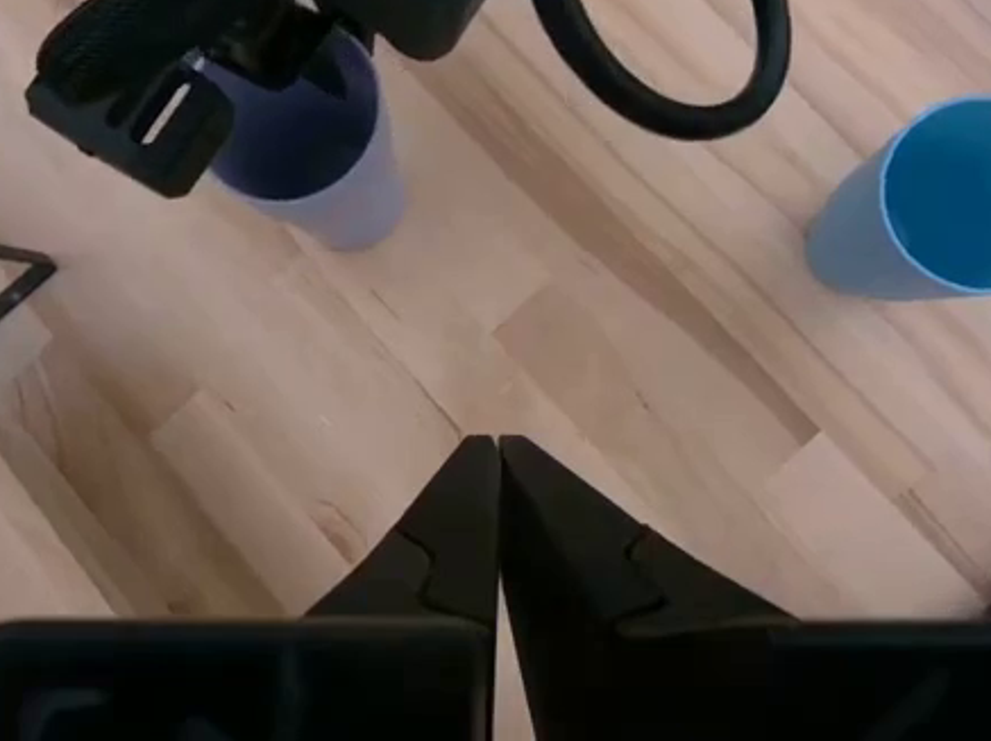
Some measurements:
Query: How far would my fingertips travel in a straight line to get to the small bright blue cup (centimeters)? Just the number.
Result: 34.9
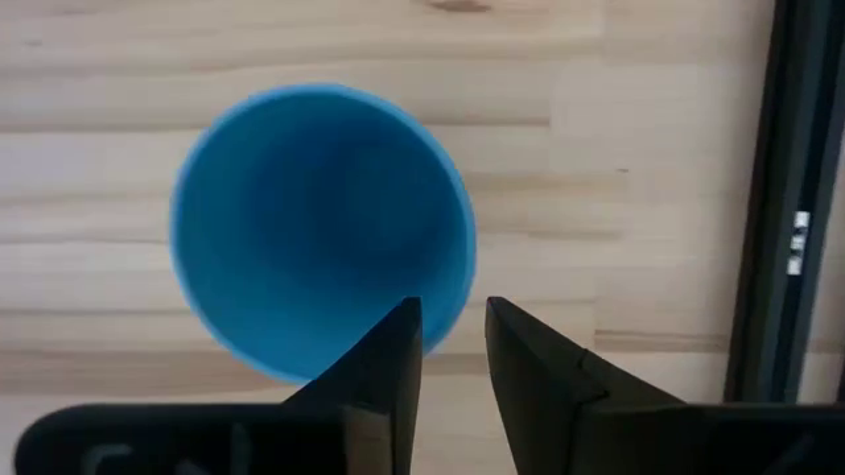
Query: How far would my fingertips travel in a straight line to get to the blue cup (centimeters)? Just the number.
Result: 11.9
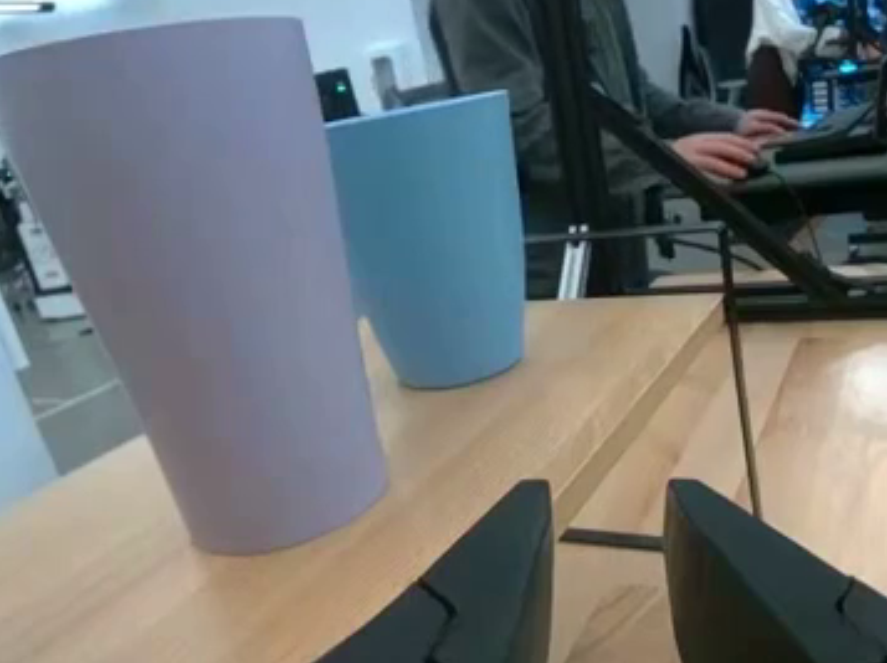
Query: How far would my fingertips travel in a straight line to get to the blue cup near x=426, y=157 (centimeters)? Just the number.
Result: 18.8
